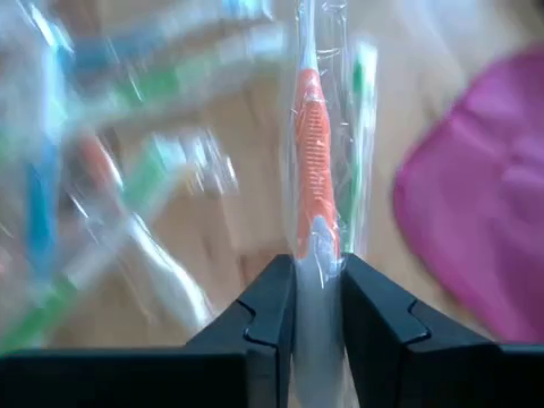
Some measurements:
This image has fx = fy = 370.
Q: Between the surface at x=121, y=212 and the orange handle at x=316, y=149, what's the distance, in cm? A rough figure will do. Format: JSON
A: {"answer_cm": 10}
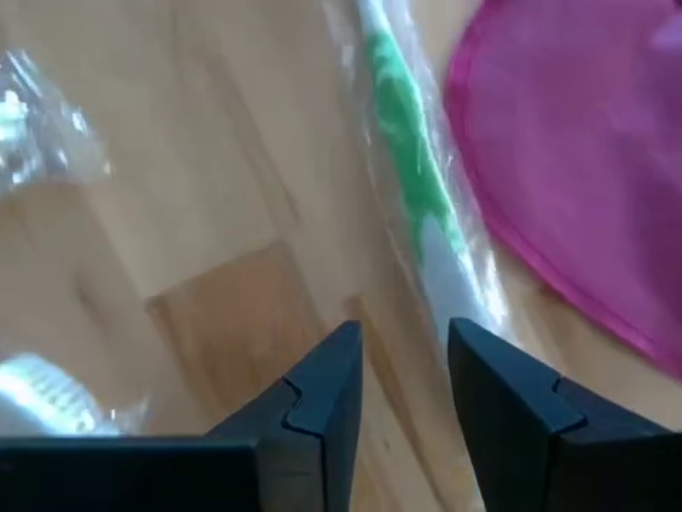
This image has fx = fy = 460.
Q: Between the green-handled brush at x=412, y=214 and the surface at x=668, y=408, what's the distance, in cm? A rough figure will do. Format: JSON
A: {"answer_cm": 10}
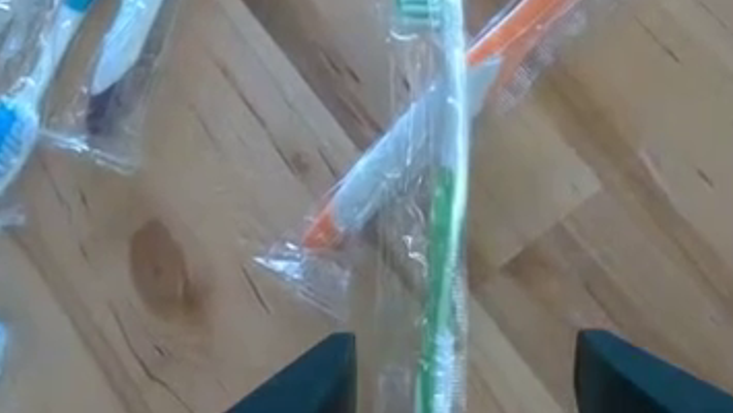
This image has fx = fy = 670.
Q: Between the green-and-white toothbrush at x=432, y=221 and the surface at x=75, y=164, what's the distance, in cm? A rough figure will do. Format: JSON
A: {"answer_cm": 11}
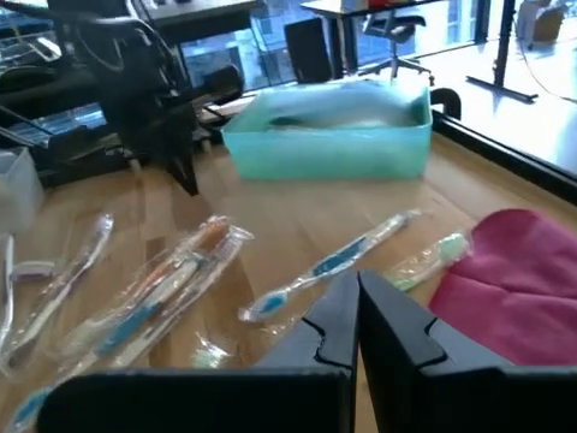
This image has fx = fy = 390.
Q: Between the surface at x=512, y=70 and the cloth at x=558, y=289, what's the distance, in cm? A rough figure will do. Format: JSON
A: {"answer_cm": 360}
